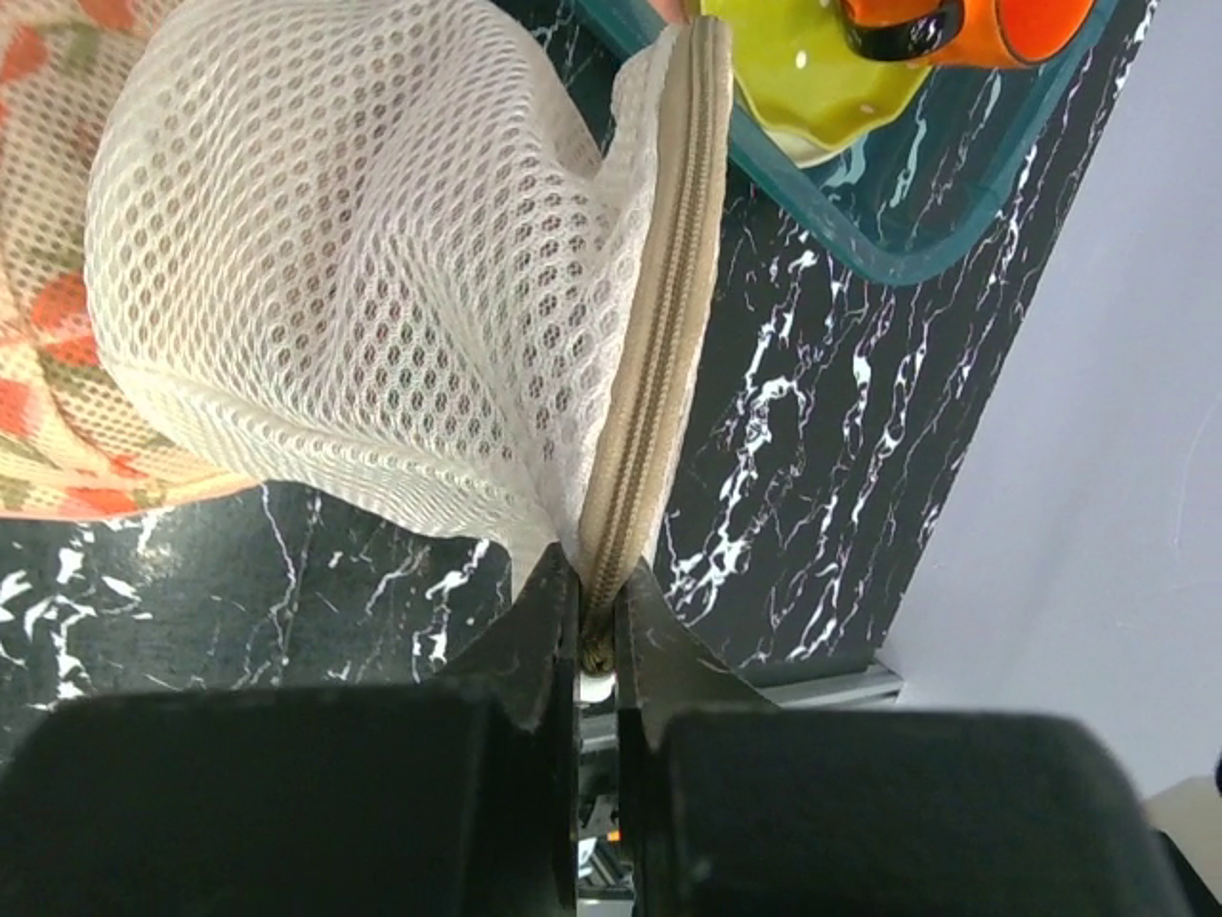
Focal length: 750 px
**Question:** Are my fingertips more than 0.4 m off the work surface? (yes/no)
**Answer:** No.

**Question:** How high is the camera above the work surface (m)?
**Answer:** 0.307 m.

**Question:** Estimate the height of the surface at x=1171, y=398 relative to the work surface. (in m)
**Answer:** 0.105 m.

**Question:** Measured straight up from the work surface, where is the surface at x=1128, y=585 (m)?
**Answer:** 0.134 m.

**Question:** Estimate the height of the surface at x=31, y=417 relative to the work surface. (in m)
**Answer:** 0.050 m.

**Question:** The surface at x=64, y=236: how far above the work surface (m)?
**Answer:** 0.057 m.

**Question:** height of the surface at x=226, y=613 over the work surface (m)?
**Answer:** 0.000 m.

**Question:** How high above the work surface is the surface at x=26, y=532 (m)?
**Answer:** 0.000 m.

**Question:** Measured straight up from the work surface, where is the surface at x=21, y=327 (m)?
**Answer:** 0.056 m.

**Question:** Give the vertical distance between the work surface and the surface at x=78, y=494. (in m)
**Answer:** 0.031 m.

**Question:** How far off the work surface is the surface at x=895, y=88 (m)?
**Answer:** 0.028 m.

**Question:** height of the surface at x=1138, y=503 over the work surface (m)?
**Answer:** 0.116 m.

